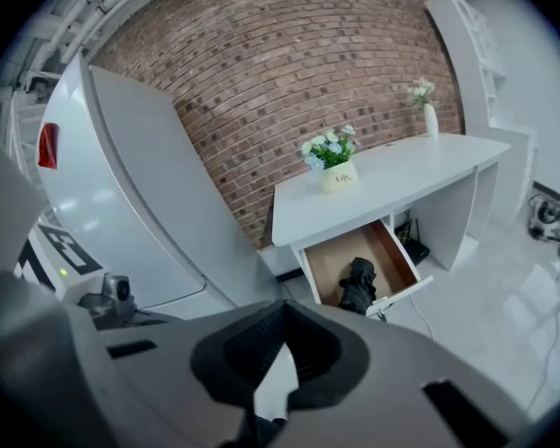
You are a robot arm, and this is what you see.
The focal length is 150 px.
### Guess how far the umbrella is from the lens.
11 inches

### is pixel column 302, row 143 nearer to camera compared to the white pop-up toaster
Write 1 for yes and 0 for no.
not in view

